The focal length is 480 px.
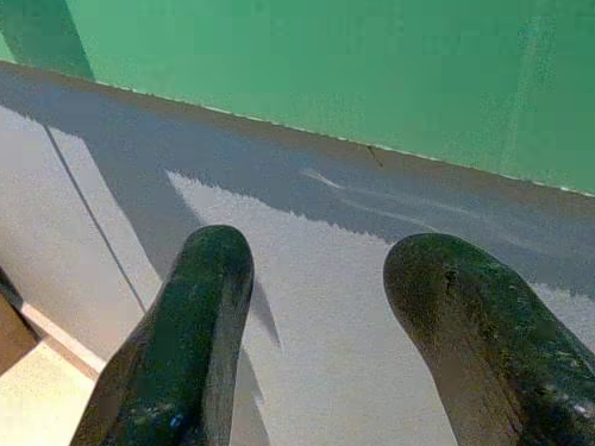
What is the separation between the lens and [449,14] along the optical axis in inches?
3.87

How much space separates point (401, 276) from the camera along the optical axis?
9.9 cm

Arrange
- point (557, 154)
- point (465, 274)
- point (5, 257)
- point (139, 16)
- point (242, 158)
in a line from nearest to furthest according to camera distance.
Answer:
point (465, 274) → point (557, 154) → point (139, 16) → point (242, 158) → point (5, 257)

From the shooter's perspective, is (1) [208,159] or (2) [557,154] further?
(1) [208,159]

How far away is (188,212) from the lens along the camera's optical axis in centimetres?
24.9

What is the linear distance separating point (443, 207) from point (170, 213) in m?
0.17

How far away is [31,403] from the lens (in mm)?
836

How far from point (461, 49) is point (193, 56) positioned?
90 mm

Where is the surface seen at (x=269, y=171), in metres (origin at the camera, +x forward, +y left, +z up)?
(0.184, 0.011, 0.020)

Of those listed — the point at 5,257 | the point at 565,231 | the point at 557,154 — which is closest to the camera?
the point at 557,154

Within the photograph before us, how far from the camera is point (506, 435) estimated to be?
0.06 m

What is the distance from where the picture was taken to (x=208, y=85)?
15.9cm

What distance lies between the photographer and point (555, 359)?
6.1cm

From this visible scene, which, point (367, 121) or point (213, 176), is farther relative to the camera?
point (213, 176)

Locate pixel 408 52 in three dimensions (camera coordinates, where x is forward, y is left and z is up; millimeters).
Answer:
(108, -25, 39)

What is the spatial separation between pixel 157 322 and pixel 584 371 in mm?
56

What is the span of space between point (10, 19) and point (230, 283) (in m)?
0.22

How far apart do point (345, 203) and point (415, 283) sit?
0.258 ft

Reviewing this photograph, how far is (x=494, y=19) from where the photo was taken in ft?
0.31

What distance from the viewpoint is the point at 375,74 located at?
4.59 inches

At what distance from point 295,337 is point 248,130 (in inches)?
4.89

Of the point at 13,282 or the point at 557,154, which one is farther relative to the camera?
the point at 13,282

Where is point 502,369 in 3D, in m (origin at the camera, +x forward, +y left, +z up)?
(0.063, -0.027, -0.019)
